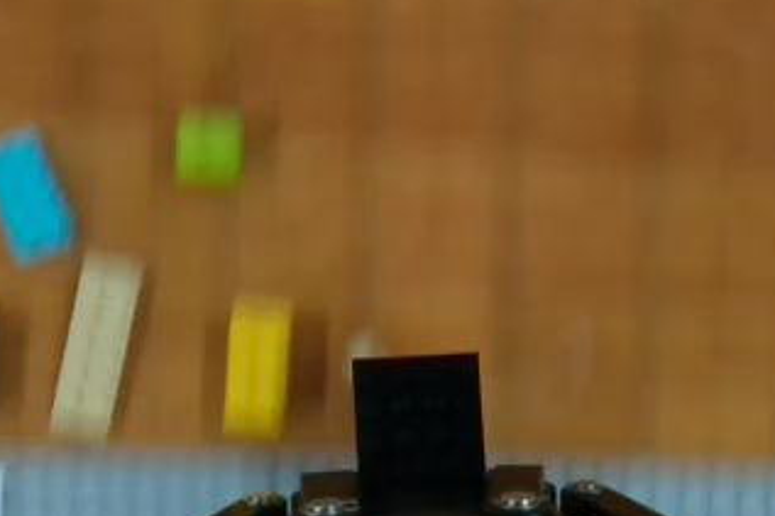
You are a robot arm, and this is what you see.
the green block how wide
No need to be exact.
Answer: 17 mm
